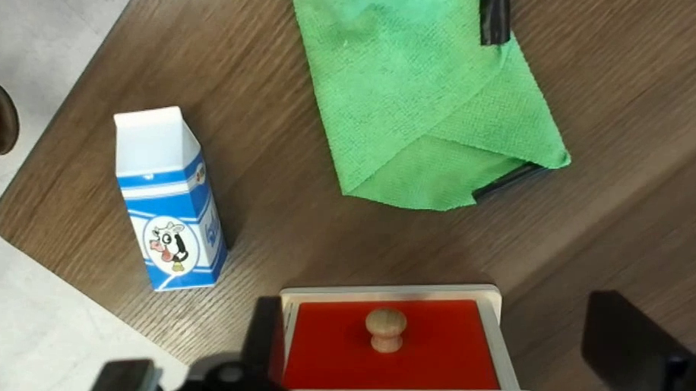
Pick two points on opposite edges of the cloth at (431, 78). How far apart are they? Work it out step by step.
Physical size ≈ 11.2 cm
Opposite edges: (318, 110), (522, 53)
Apparent size = √((522 − 318)² + (110 − 53)²) = 212 px
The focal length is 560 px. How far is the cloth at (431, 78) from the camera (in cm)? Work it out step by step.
Depth = focal length × physical size ÷ apparent size = 560 × 11.2 ÷ 212 = 29.6 cm
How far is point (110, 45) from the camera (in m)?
0.313
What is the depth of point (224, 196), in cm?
35.3
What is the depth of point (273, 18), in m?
0.299
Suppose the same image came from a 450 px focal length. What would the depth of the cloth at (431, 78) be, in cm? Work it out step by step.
Depth = focal length × physical size ÷ apparent size = 450 × 11.2 ÷ 212 = 23.8 cm
